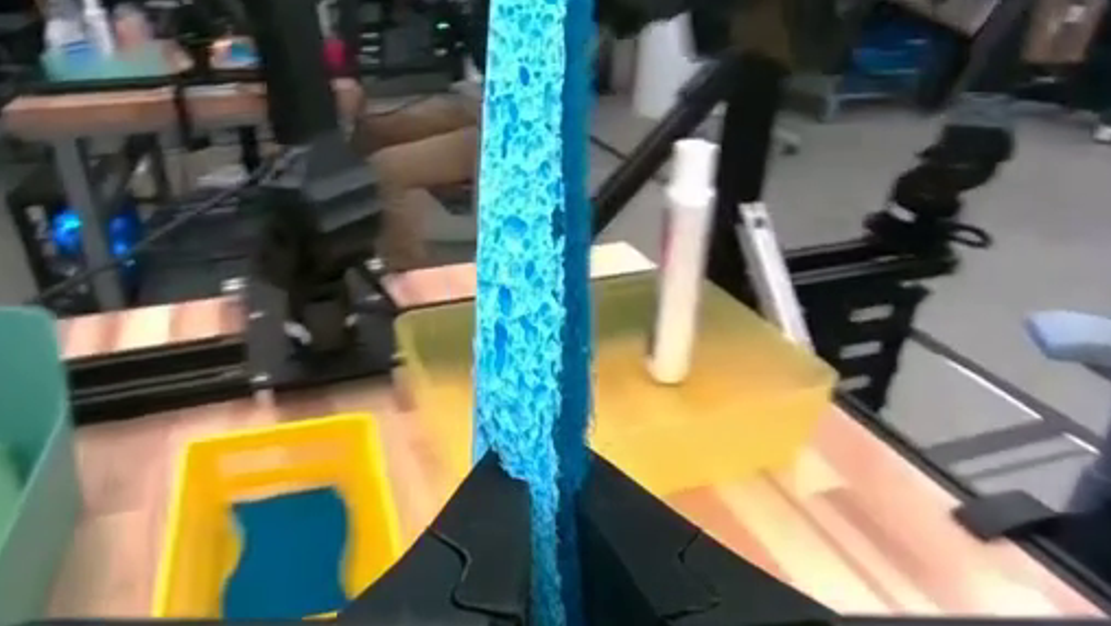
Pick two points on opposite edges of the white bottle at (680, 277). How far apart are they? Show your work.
Physical size ≈ 18.8 cm
Edges: (668, 384), (696, 138)
Size in the image = sqrt((696 - 668)^2 + (384 - 138)^2) = 248 px
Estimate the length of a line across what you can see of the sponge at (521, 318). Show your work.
Physical size ≈ 1.6 cm
Edges: (476, 318), (589, 320)
Size in the image = sqrt((589 - 476)^2 + (320 - 318)^2) = 113 px
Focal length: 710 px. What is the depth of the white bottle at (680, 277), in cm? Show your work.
Distance from the camera = focal length * physical size / size in the image = 710 * 18.8 / 248 = 53.8 cm
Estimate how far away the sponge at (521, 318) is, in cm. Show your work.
Distance from the camera = focal length * physical size / size in the image = 710 * 1.6 / 113 = 10.1 cm
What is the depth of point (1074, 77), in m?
3.952
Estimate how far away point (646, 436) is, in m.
0.423
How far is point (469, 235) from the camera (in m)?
2.346
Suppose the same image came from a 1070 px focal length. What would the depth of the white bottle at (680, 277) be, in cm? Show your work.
Distance from the camera = focal length * physical size / size in the image = 1070 * 18.8 / 248 = 81.1 cm
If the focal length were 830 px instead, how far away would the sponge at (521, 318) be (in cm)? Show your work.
Distance from the camera = focal length * physical size / size in the image = 830 * 1.6 / 113 = 11.8 cm
